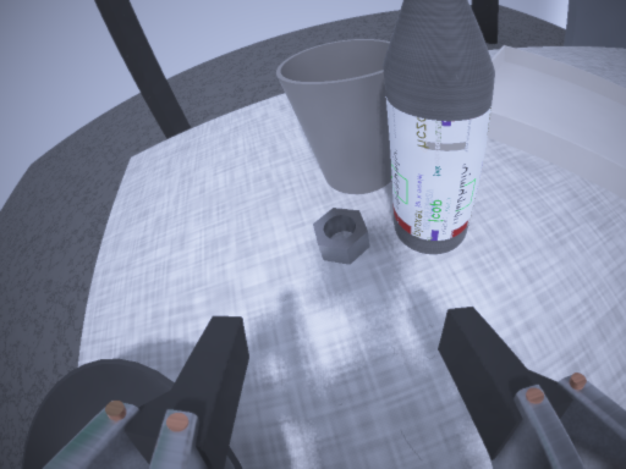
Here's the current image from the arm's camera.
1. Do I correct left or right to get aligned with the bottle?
right
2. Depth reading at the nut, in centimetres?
about 20.7 centimetres
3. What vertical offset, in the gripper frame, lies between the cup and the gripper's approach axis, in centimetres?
7.1 centimetres up
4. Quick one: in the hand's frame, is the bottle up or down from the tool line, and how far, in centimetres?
6.6 centimetres up
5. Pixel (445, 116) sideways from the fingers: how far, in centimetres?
4.4 centimetres to the right
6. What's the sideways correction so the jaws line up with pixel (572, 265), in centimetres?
16.2 centimetres to the right
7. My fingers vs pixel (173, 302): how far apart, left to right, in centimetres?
11.3 centimetres to the left
